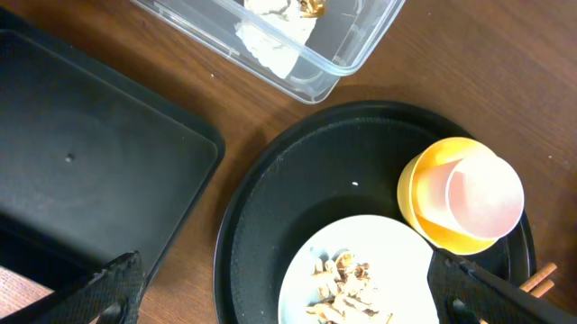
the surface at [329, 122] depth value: 12.9 in
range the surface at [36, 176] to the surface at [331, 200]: 11.7 in
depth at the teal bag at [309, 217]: teal bag not found
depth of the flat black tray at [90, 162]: 11.4 in
